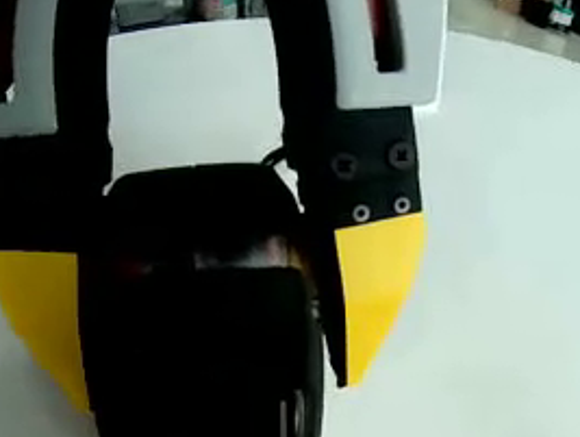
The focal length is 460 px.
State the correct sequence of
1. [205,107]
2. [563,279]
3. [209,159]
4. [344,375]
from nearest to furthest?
[344,375]
[563,279]
[209,159]
[205,107]

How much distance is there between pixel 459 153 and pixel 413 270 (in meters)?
0.189

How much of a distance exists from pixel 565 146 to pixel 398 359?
9.77 inches

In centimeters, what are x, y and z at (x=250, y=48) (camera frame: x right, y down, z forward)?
(-2.8, -14.5, 36.9)

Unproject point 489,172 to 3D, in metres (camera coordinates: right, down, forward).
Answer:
(0.117, -0.033, 0.255)

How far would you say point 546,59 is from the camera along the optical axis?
463 mm

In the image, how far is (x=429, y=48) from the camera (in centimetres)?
8.7

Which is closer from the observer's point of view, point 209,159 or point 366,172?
point 366,172

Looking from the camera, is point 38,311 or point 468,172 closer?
point 38,311

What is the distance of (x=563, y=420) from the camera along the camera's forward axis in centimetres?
14.2

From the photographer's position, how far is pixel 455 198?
23.2 centimetres

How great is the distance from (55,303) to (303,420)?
0.057 meters

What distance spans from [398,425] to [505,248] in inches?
4.40

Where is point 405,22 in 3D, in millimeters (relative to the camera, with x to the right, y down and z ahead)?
(23, -40, 85)

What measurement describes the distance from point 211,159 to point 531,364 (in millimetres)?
182

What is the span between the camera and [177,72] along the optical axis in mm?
333

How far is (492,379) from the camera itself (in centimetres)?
15.4

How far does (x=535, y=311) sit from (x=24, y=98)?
19.8 cm

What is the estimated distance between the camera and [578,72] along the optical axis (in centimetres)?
46.2

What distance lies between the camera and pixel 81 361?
3.66 inches

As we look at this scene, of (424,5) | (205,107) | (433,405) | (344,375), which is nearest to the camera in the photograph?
(424,5)

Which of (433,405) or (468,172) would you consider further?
(468,172)

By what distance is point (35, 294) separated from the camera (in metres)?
0.085
